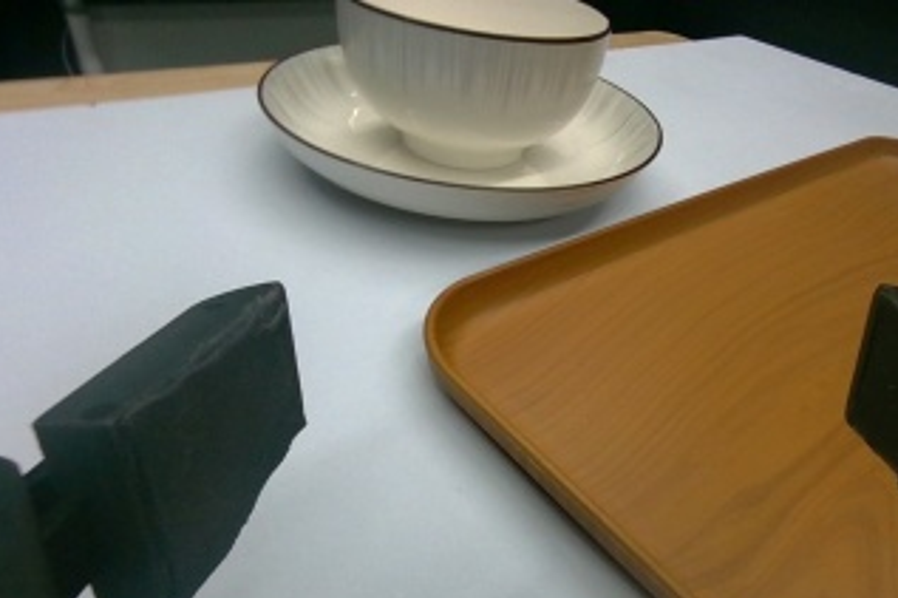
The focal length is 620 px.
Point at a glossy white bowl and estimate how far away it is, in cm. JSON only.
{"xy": [477, 69], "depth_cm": 22.1}
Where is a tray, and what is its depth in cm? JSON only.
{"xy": [644, 352], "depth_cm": 20.3}
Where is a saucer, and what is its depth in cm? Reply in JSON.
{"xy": [463, 191], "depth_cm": 21.6}
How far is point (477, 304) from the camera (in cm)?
20.4
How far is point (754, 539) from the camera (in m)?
0.15
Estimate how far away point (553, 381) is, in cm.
18.6
